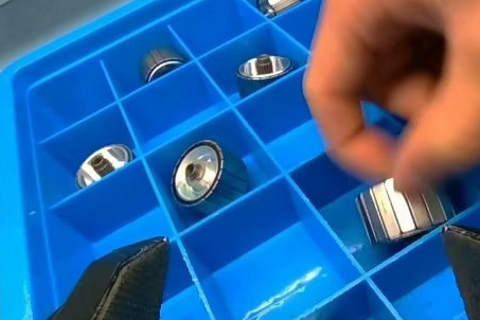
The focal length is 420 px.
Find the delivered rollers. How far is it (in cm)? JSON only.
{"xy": [203, 173], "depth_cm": 20.5}
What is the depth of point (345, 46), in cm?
13.2
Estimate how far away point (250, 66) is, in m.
0.247
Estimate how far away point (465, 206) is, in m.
0.163
